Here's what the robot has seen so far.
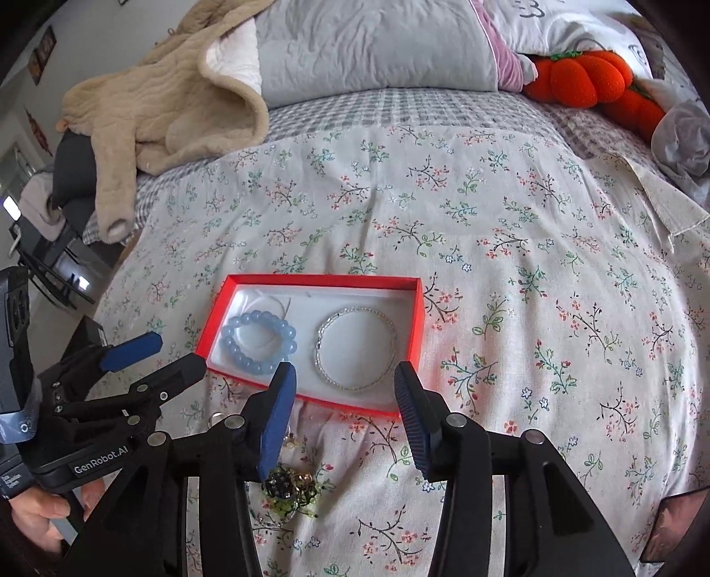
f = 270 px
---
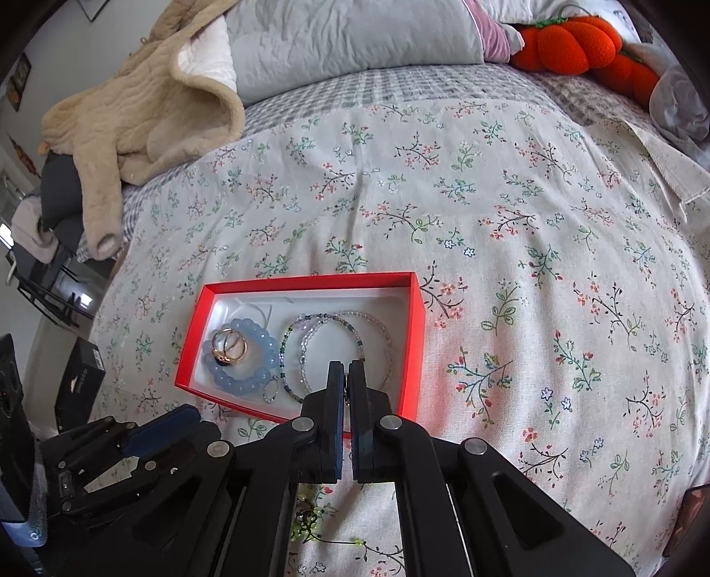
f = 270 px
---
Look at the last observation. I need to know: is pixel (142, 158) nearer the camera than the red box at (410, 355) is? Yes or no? no
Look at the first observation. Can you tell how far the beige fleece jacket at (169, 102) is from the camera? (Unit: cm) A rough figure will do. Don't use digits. fifty-eight centimetres
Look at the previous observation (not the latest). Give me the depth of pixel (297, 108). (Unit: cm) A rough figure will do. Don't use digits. fifty-five centimetres
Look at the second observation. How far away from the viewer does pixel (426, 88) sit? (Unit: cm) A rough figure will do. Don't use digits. thirty-two centimetres
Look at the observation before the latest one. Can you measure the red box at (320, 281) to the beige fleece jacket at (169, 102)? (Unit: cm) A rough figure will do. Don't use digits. ninety-three centimetres
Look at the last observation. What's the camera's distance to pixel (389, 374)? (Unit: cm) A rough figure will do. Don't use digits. fifteen centimetres
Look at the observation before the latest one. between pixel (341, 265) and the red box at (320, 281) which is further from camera pixel (341, 265)
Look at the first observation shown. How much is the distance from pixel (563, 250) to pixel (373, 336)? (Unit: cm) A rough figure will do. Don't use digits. twenty-two centimetres
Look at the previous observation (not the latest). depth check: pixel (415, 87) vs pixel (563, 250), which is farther pixel (415, 87)
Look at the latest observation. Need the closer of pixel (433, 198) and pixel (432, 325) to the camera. pixel (432, 325)
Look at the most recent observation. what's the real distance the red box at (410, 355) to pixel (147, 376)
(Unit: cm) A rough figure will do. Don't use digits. thirty-one centimetres
